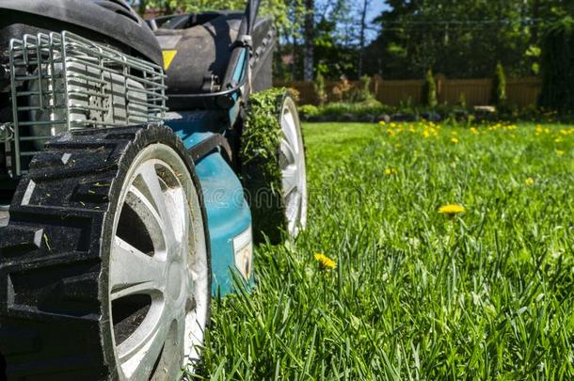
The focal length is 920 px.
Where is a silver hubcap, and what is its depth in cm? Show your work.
Position in the image: (293, 168)
Edge pixels: (289, 98), (296, 234)
Apparent span = √((296 - 289)² + (234 - 98)²) = 136 px
True span ≈ 20.0 cm
Depth = focal length · true span / apparent span = 920 · 20.0 / 136 = 135.3 cm
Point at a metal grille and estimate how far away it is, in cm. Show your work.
Position in the image: (75, 91)
Edge pixels: (13, 103), (164, 74)
Apparent span = √((164 - 13)² + (103 - 74)²) = 154 px
True span ≈ 14.7 cm
Depth = focal length · true span / apparent span = 920 · 14.7 / 154 = 87.8 cm
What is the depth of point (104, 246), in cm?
75.1
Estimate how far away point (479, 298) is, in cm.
101.0
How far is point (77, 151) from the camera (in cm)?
79.4
